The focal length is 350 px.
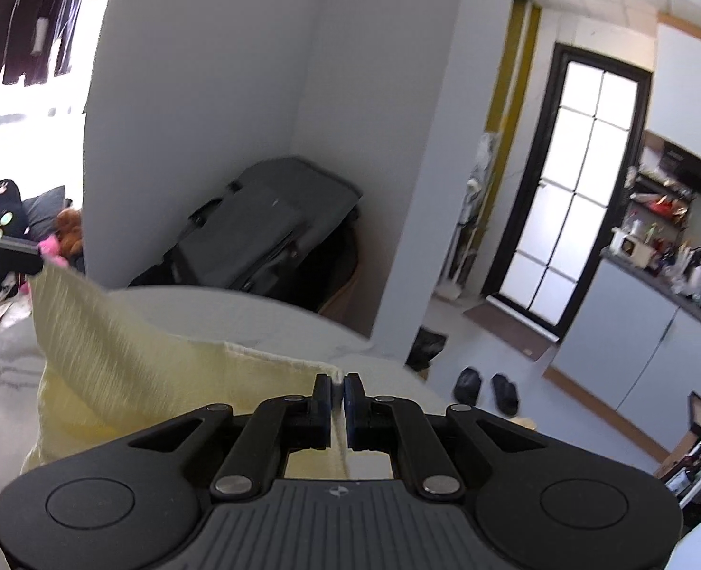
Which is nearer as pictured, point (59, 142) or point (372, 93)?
point (372, 93)

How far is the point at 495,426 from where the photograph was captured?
0.249 feet

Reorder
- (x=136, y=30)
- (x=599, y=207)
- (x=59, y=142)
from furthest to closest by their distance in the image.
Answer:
(x=599, y=207) > (x=59, y=142) > (x=136, y=30)

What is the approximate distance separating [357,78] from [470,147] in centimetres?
34.1

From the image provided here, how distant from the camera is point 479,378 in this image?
5.039ft

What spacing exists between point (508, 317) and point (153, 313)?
237.6 centimetres

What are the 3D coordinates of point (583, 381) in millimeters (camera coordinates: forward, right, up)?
(1557, 1271, -505)

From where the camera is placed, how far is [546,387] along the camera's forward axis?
166.5 centimetres

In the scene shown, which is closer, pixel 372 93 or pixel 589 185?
pixel 372 93

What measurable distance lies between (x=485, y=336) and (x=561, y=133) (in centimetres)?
145.8

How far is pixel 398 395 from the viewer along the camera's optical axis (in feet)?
1.194

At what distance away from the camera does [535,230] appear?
7.100 ft

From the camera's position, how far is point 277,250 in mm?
743

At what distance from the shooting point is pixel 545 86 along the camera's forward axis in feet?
6.040

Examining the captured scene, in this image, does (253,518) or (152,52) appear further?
(152,52)

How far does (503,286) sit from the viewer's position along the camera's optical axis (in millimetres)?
2407

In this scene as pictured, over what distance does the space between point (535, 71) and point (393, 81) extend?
190.5 cm

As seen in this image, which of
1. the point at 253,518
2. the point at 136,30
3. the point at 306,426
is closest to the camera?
the point at 253,518

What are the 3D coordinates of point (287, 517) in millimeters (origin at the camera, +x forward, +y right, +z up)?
(46, -10, -36)

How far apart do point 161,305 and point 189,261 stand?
428 millimetres

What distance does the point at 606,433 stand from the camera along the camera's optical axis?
1.369 m

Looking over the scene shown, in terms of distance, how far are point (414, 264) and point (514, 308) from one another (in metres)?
1.797

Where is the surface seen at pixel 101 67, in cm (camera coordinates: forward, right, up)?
(54.4, -56.9, 51.6)
